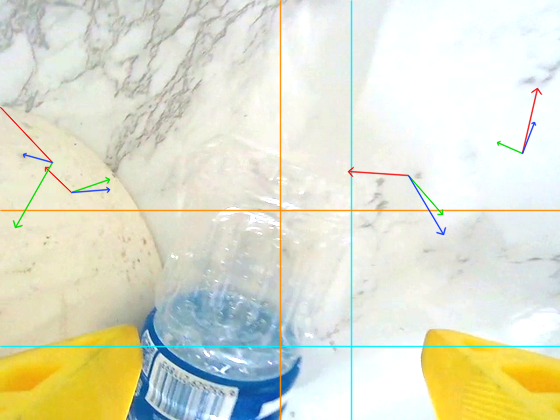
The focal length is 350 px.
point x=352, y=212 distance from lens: 15 centimetres
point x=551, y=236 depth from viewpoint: 14 centimetres
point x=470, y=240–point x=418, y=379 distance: 7 centimetres
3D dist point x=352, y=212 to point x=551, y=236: 8 centimetres
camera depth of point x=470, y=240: 14 centimetres
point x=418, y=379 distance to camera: 16 centimetres
